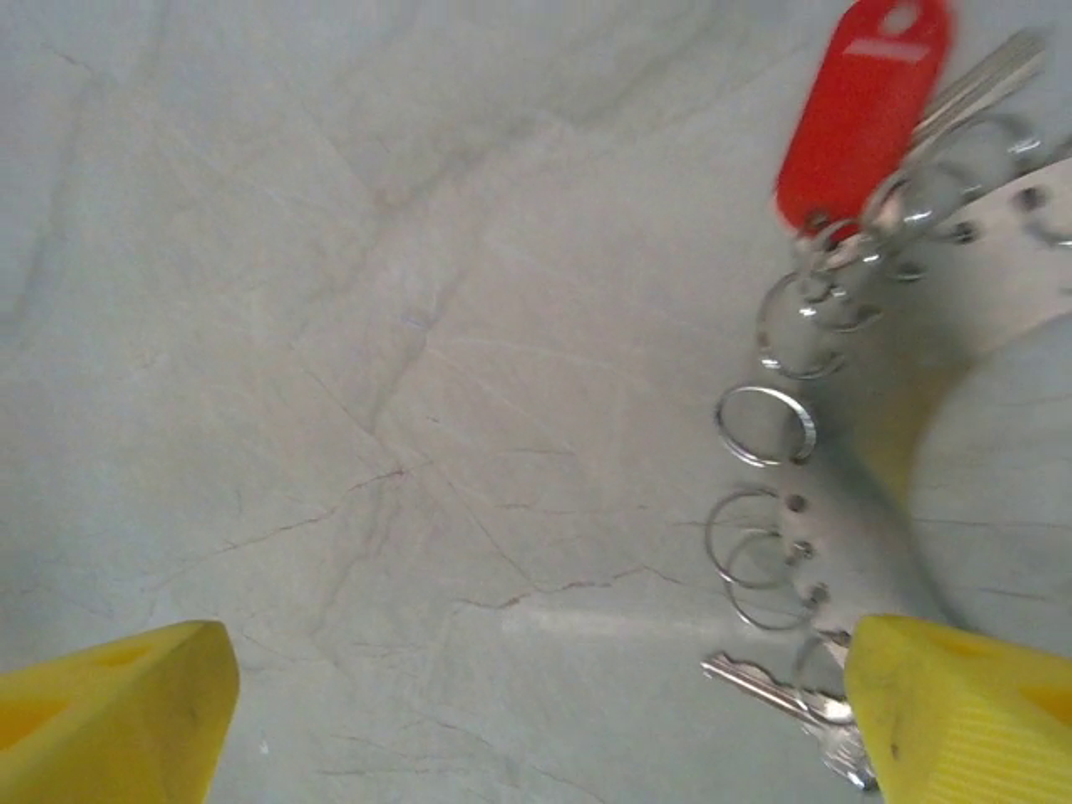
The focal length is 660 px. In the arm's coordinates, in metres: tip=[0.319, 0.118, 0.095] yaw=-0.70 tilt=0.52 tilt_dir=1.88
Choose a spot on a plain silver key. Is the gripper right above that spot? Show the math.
Plain silver key: at (788, 690)
Going straight down, the gripper lands at: (683, 481)
Error right in the image ≈ 0.028 m
Error up in the image ≈ -0.054 m
Image right, in the arm's axes = (cos(yaw), sin(yaw)) = (cos(-0.70), sin(-0.70)) = (0.765, -0.644)
Image up, in the arm's axes = (-sin(yaw), cos(yaw)) = (0.644, 0.765)
Move = error right × image right + error up × image up = 0.028 × (0.765, -0.644) + (-0.054) × (0.644, 0.765) = (-0.013, -0.059) m
Target = tip + move = (0.319, 0.118) + (-0.013, -0.059) = (0.306, 0.059) m
Distance to move = √((-0.013)² + (-0.059)²) = 0.060 m
Lined up (within 0.02 m)? 0.060 ≥ 0.02, so no
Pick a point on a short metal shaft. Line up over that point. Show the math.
Short metal shaft: at (975, 89)
Going straight down, the gripper lands at: (683, 481)
Error right in the image ≈ 0.055 m
Error up in the image ≈ 0.085 m
Image right, in the arm's axes = (cos(yaw), sin(yaw)) = (cos(-0.70), sin(-0.70)) = (0.765, -0.644)
Image up, in the arm's axes = (-sin(yaw), cos(yaw)) = (0.644, 0.765)
Move = error right × image right + error up × image up = 0.055 × (0.765, -0.644) + 0.085 × (0.644, 0.765) = (0.097, 0.030) m
Target = tip + move = (0.319, 0.118) + (0.097, 0.030) = (0.416, 0.148) m
Distance to move = √(0.097² + 0.030²) = 0.102 m
Lined up to begin with (within 0.02 m)? 0.102 ≥ 0.02, so no
